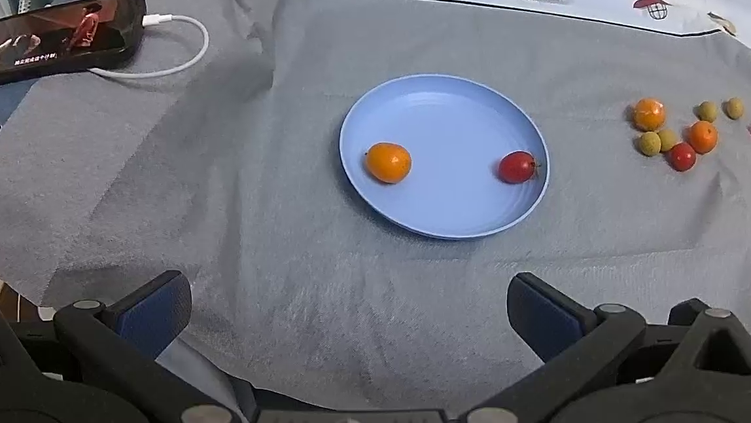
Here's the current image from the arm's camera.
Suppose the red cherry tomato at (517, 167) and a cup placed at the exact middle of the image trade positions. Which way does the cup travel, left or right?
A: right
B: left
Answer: A
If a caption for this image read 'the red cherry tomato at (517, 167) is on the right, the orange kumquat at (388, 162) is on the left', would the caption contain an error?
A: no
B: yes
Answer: A
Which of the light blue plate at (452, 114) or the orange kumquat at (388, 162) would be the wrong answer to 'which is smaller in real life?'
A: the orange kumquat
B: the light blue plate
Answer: B
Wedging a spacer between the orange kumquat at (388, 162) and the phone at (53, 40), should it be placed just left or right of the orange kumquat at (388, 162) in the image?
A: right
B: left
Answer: B
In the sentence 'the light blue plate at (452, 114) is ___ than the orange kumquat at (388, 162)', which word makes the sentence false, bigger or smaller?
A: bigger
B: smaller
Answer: B
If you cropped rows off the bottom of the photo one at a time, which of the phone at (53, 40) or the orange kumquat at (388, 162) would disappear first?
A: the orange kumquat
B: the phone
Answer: A
